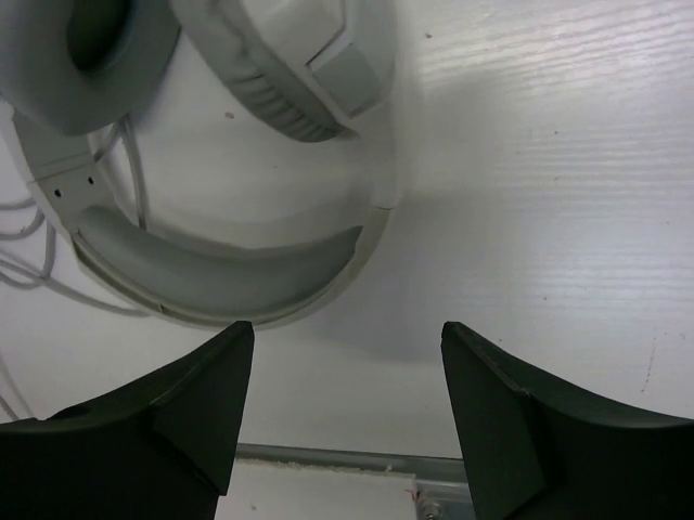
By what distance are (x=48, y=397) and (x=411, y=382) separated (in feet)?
0.978

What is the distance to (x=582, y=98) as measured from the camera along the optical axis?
179 millimetres

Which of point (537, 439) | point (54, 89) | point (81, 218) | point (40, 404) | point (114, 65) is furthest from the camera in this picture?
point (40, 404)

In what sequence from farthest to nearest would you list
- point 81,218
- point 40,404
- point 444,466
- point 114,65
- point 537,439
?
point 40,404 > point 444,466 > point 81,218 > point 114,65 > point 537,439

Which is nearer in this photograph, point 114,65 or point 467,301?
point 114,65

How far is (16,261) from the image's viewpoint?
0.966 ft

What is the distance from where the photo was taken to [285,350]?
0.869 ft

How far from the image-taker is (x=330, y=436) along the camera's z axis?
0.282 metres

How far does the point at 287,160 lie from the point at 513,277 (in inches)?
5.09

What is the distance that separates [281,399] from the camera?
280mm

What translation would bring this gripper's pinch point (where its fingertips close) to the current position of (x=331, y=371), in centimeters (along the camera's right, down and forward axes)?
(-1.2, 4.3, 11.3)

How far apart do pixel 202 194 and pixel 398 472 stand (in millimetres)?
212

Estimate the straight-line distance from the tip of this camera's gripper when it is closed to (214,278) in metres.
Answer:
0.094

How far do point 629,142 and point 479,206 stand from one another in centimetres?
6.7

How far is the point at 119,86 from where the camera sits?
0.615 feet

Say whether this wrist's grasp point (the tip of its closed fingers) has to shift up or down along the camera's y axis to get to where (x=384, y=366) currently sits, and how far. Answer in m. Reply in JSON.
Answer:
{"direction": "down", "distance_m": 0.038}

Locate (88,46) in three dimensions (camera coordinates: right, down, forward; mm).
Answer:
(-107, -88, 169)

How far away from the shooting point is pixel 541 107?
0.603 feet

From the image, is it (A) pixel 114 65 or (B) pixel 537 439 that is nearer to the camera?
(B) pixel 537 439

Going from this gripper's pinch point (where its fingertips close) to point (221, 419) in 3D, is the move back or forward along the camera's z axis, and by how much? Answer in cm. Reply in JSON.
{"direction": "back", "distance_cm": 3.7}

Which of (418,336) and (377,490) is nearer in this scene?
(418,336)

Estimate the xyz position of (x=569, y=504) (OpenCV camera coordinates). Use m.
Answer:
(0.033, 0.037, 0.065)

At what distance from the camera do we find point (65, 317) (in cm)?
30.3

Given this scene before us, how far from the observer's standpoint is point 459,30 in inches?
7.12

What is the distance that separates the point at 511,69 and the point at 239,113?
0.131 m

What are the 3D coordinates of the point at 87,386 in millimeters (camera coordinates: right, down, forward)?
(-206, 93, 324)

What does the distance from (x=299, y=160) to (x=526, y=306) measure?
0.138m
